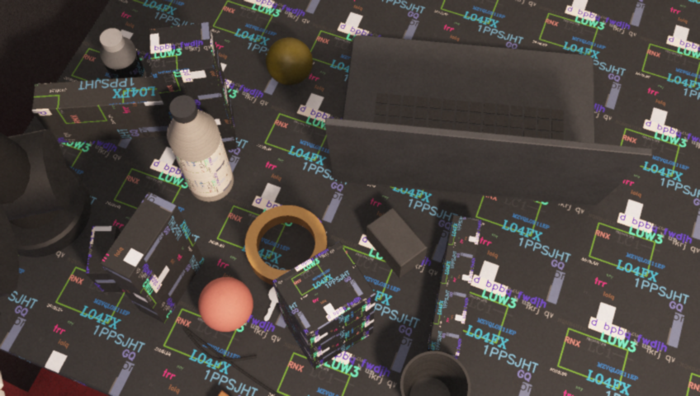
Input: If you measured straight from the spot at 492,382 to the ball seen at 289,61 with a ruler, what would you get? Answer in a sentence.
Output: As the crow flies, the spot at 492,382 to the ball seen at 289,61 is 50.3 cm.
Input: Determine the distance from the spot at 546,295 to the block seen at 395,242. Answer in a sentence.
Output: In the real scene, the spot at 546,295 and the block seen at 395,242 are separated by 20.6 cm, point to point.
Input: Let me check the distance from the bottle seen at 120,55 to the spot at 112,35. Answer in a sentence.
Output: The 3D distance between the bottle seen at 120,55 and the spot at 112,35 comes to 2.8 cm.
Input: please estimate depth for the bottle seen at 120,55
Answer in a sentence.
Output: From where the picture was taken, the bottle seen at 120,55 is about 107.7 cm away.
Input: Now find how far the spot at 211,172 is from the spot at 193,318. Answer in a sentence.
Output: Taking depth into account, the spot at 193,318 and the spot at 211,172 are 18.5 cm apart.
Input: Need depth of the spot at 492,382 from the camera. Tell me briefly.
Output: The depth of the spot at 492,382 is 96.7 cm.
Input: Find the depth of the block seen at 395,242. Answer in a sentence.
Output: The block seen at 395,242 has a depth from the camera of 99.5 cm.
